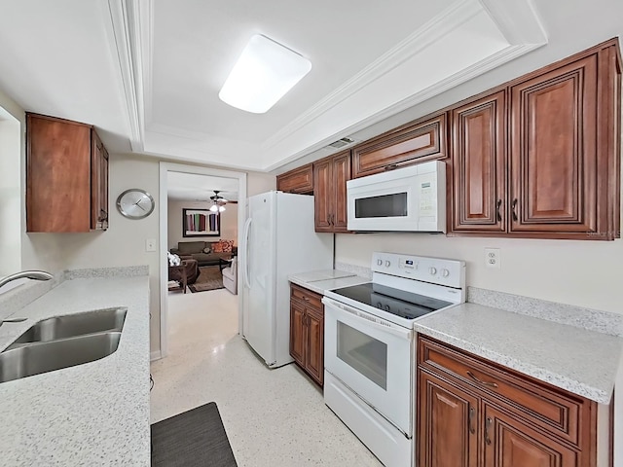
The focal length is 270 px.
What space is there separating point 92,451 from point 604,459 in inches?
65.9

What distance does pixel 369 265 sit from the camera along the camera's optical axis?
2.54m

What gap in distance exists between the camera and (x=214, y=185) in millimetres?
5848

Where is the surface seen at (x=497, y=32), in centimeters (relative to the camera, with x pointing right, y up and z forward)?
(81, 88, 116)

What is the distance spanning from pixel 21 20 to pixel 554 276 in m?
2.51

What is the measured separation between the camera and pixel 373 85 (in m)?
1.74

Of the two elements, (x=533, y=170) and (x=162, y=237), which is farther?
(x=162, y=237)

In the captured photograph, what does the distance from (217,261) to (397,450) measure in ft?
23.6

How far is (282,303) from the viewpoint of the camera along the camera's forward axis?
8.64 feet

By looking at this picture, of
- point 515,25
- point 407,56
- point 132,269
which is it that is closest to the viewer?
point 515,25

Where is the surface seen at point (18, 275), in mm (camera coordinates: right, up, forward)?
(-1136, -164, 1029)

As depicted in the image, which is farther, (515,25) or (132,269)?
(132,269)

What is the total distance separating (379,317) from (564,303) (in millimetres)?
933

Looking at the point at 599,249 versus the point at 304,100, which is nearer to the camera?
the point at 599,249

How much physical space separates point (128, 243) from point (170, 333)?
4.64 feet

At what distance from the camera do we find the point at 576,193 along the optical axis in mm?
1116

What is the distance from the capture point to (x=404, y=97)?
155 cm

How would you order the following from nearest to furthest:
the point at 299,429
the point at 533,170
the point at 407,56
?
the point at 533,170 < the point at 407,56 < the point at 299,429

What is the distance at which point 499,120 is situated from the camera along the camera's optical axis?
4.43 feet

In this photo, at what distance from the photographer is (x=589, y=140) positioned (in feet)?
3.55

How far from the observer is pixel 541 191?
1220 millimetres

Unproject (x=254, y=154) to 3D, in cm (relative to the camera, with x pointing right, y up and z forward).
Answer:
(-68, 95, 317)

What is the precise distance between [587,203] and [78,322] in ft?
8.41
